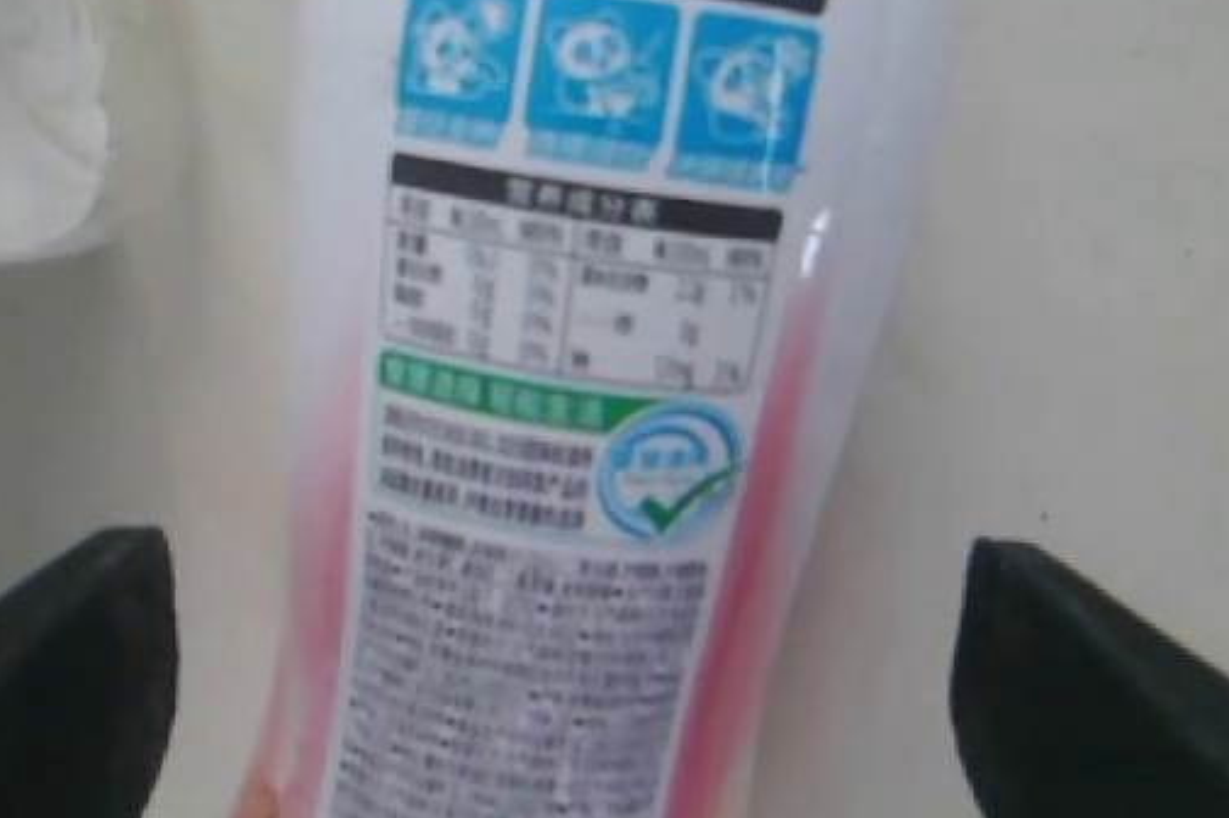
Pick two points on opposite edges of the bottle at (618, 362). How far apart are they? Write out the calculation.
True size ≈ 5.5 cm
Edges: (300, 327), (858, 389)
Apparent size = √((858 − 300)² + (389 − 327)²) = 561 px
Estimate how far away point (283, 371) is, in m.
0.178
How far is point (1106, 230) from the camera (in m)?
0.165
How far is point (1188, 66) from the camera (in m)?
0.160
